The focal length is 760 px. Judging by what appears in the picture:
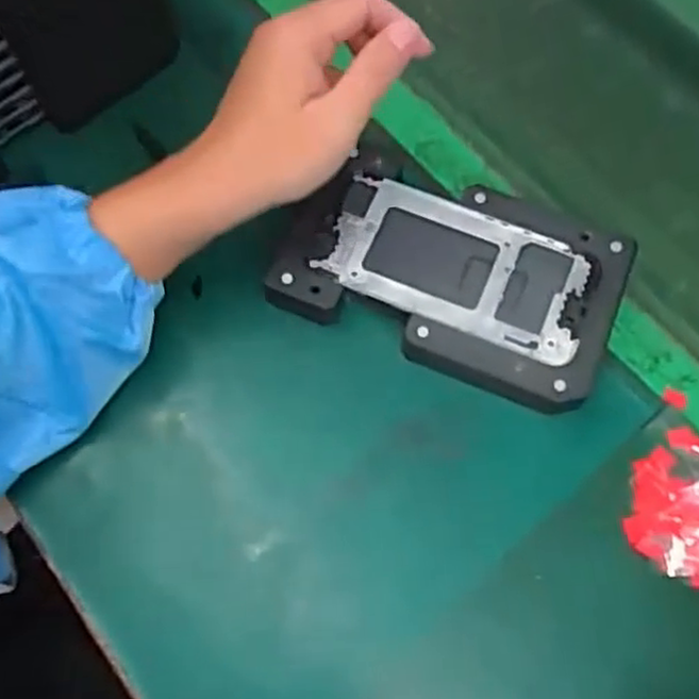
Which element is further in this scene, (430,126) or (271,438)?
(430,126)

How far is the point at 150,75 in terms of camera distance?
51.1 cm

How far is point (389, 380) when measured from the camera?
44.0 cm

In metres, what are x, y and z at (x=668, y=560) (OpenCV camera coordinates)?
(0.164, 0.108, 0.395)

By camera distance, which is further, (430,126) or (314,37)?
(430,126)

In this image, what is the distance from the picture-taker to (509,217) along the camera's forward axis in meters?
0.45

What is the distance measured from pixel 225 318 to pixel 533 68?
0.29 metres

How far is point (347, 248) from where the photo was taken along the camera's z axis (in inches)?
17.35

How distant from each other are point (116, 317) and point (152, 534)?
11.6 cm

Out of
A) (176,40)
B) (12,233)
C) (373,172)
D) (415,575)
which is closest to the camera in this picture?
(12,233)

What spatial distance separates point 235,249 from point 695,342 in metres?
0.28

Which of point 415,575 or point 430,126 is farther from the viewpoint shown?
point 430,126

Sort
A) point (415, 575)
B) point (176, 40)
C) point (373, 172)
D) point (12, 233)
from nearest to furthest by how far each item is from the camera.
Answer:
1. point (12, 233)
2. point (415, 575)
3. point (373, 172)
4. point (176, 40)

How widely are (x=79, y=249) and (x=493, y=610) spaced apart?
0.901ft

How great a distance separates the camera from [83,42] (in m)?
0.47

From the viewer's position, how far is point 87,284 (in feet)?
1.19

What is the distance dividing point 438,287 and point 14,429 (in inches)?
9.30

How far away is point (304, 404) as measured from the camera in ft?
1.44

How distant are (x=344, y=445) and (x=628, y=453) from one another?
0.510ft

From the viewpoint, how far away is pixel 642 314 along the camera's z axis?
0.45 m

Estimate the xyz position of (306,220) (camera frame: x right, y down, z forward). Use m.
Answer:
(-0.025, -0.077, 0.454)

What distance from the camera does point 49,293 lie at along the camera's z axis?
354 mm

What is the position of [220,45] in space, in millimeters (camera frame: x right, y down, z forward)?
(-89, -210, 523)
